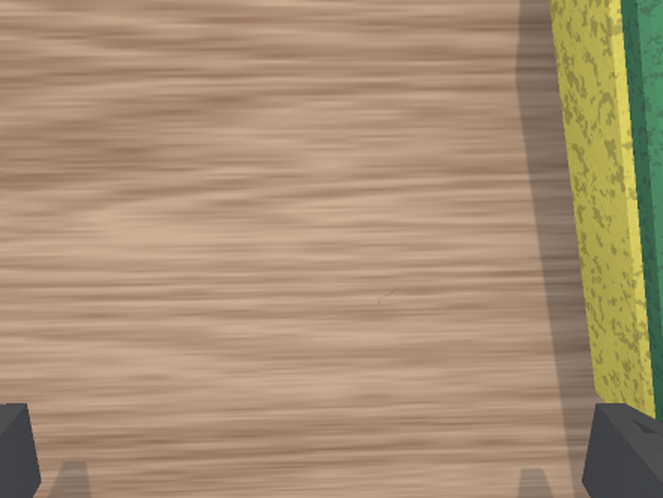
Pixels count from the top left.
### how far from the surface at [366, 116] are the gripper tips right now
The gap is 55 millimeters.

